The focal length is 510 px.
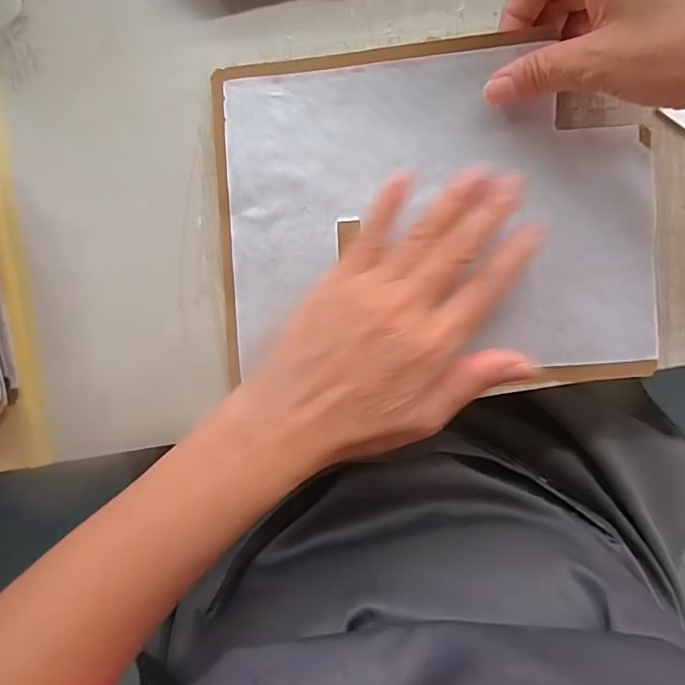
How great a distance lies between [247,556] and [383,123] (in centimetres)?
28.9

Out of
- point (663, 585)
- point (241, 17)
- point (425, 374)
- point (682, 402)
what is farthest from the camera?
point (682, 402)

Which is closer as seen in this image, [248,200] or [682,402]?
[248,200]

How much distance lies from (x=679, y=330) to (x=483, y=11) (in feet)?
0.706

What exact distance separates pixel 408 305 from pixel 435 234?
4.1cm

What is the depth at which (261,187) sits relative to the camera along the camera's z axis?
0.286 m

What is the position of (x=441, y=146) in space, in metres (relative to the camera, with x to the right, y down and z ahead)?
(0.056, -0.113, 0.282)

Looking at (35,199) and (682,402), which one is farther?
(682,402)

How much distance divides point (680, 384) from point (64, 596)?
5.522 feet

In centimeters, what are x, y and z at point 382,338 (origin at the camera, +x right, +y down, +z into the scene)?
(1.8, -0.3, 23.5)

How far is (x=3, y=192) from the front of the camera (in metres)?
0.287

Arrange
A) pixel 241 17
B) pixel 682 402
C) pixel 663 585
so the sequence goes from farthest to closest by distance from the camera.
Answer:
1. pixel 682 402
2. pixel 663 585
3. pixel 241 17

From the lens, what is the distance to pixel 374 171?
284mm

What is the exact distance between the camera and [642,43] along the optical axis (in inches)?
8.00

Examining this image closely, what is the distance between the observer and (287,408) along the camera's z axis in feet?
0.782

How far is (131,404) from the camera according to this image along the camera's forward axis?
29.7 centimetres

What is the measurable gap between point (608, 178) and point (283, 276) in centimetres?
19.3

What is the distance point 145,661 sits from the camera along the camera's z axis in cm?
38.3

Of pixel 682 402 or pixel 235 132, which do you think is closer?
pixel 235 132

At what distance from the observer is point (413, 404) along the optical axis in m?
0.242

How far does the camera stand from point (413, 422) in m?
0.247

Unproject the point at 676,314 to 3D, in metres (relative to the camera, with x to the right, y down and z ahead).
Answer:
(0.192, -0.018, 0.297)

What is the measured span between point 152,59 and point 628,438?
425mm
